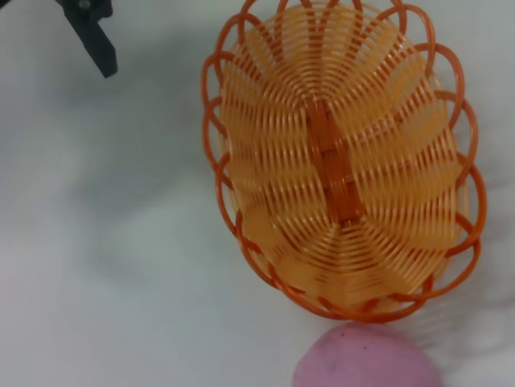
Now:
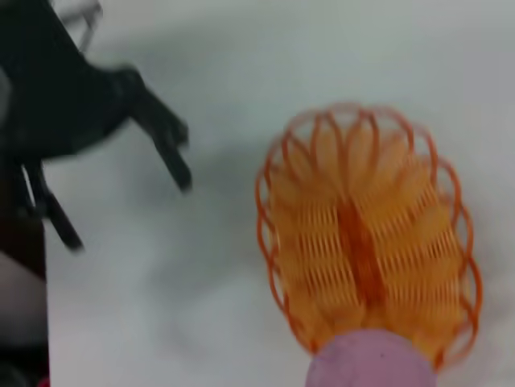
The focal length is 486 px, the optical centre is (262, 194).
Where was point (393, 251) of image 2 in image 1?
[374, 161]
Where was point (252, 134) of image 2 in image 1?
[201, 17]
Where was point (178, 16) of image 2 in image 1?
out of view
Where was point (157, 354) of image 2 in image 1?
[77, 286]
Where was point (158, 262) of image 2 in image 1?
[80, 175]
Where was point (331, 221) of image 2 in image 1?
[298, 125]
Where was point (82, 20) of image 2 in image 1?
out of view
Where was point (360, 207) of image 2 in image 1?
[335, 109]
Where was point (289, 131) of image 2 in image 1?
[248, 7]
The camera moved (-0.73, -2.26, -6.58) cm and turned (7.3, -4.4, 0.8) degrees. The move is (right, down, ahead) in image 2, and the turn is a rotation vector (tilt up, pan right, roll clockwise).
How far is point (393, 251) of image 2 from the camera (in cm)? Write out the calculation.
In image 1: (374, 161)
Lens distortion: small
With the camera's turn undone = (374, 161) rotated by (-7.3, 4.4, -0.8) degrees = (414, 221)
Shift in y = 221 − 251 = -30 px
Pixels from centre = 221 − 194 = 27 px
Depth = (focal length × move down − pixels from centre × move ahead) ÷ shift = (486 × (-2.26) − 27 × (-6.58)) ÷ (-30) = (-1098.36 − (-177.66)) ÷ (-30) = -920.7 ÷ (-30) = 30.7 cm
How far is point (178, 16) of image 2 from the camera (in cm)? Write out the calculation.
In image 1: out of view, so can't triangulate
Depth by eye ≈ 46.6 cm
